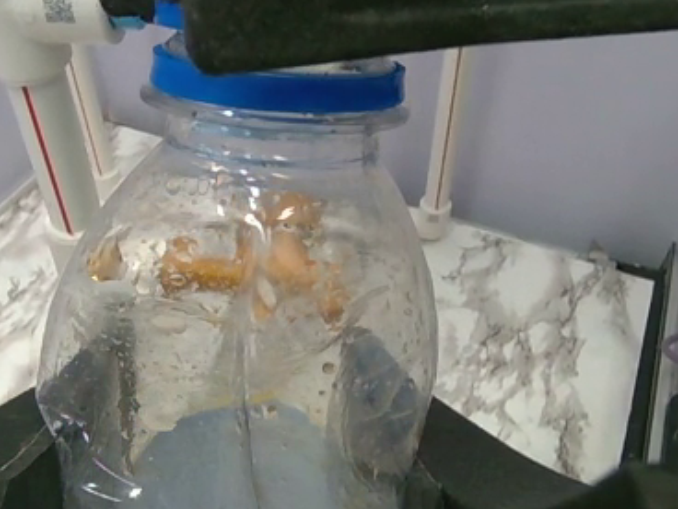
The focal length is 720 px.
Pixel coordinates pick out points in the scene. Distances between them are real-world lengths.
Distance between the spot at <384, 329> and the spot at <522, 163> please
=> 76.8 cm
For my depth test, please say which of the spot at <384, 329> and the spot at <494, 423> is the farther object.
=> The spot at <494, 423>
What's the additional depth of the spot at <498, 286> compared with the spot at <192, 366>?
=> 69.5 cm
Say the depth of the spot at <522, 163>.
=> 82.1 cm
